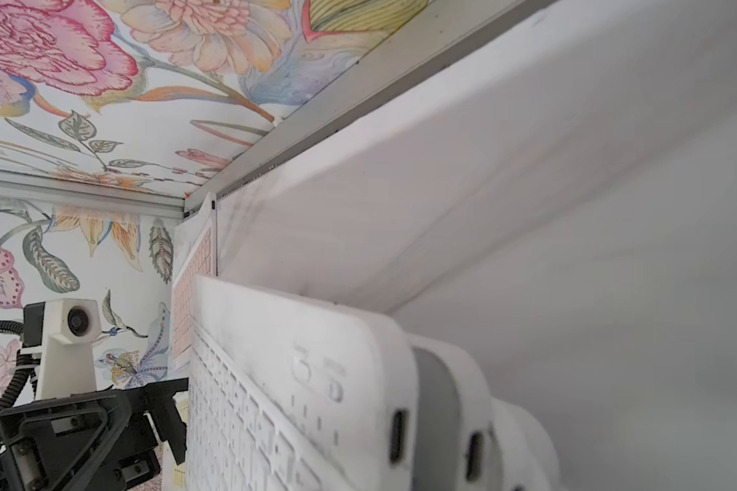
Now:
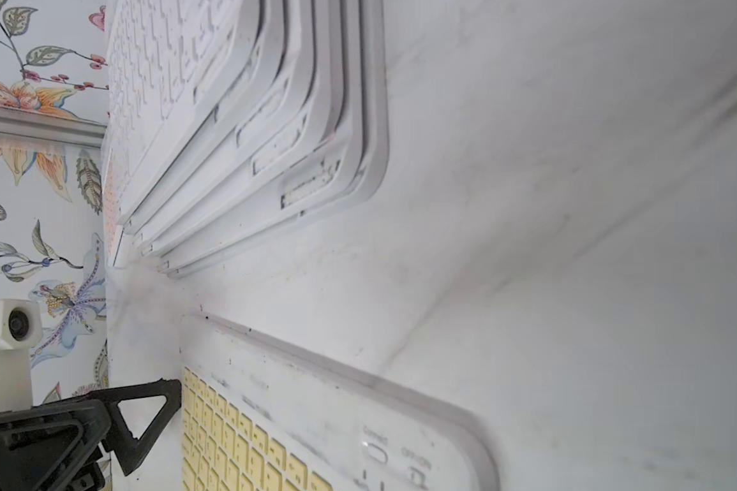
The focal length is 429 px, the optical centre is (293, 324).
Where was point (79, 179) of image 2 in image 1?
[151, 248]
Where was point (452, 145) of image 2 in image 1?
out of view
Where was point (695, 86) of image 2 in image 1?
out of view
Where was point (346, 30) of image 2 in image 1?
out of view
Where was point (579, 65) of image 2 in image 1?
out of view
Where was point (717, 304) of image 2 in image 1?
out of view
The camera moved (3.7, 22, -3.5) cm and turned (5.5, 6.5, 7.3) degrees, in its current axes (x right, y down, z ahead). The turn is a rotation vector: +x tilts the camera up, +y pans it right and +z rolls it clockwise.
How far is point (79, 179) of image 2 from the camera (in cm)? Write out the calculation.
Match in image 1: (151, 248)
Lens distortion: small, but non-square pixels can throw off triangulation
Depth ≈ 74.8 cm
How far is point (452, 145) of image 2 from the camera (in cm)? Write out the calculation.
Match in image 1: out of view, so can't triangulate
Depth ≈ 10.8 cm
